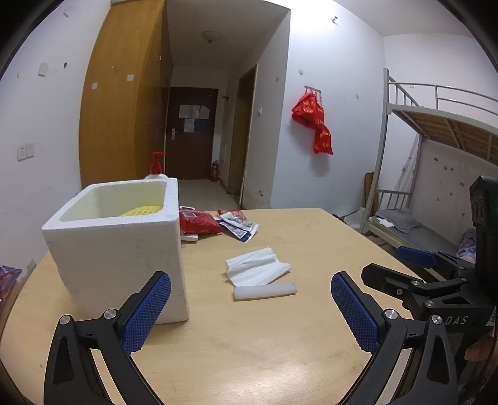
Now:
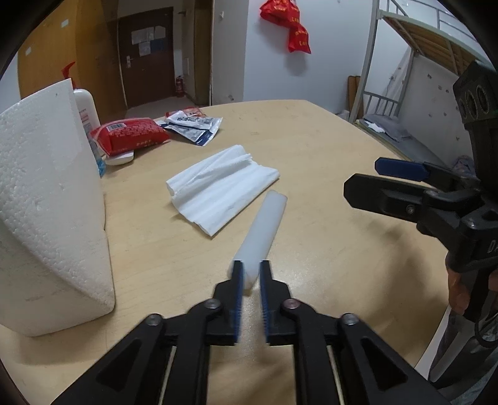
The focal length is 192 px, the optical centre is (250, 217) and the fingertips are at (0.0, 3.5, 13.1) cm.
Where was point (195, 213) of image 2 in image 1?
[238, 282]
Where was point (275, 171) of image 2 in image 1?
[289, 265]
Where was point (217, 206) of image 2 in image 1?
[251, 281]
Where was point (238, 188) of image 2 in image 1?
[265, 273]
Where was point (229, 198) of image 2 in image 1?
[258, 278]
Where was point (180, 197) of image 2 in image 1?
[232, 271]
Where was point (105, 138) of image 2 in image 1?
[183, 221]
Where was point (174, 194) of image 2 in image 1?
[229, 269]
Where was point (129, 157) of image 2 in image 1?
[195, 238]
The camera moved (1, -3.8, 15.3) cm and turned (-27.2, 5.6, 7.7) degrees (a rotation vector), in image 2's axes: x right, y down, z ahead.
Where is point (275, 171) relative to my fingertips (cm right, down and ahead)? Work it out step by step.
Match in image 1: (289, 265)
Lens distortion: small
Corrected for the turn = (289, 265) rotated by (27.2, -5.6, -7.7) degrees = (269, 168)
Shift in x = 269 - 275 = -6 px, too small to triangulate
Depth ≈ 22.4 cm
Right of the camera ≈ 3.1 cm
Down from the camera ≈ -5.5 cm
From the fingertips = (right, down, depth) - fingertips = (3.1, -5.5, 22.4) - (0.0, 3.5, 13.1) = (3.1, -9.0, 9.3) cm
Would closing now pinch that exact spot? no
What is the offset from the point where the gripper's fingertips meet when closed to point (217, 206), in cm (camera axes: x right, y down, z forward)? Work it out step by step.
Match in image 1: (251, 281)
Lens distortion: too large to triangulate
Depth ≈ 18.6 cm
Right of the camera = (x - centre x) * depth / focal length = (217 - 250) * 18.6 / 192 = -3.2 cm
Down from the camera = (y - centre y) * depth / focal length = (206 - 217) * 18.6 / 192 = -1.1 cm
From the fingertips = (right, down, depth) - fingertips = (-3.2, -1.1, 18.6) - (0.0, 3.5, 13.1) = (-3.2, -4.6, 5.5) cm
Would closing now pinch that exact spot? no
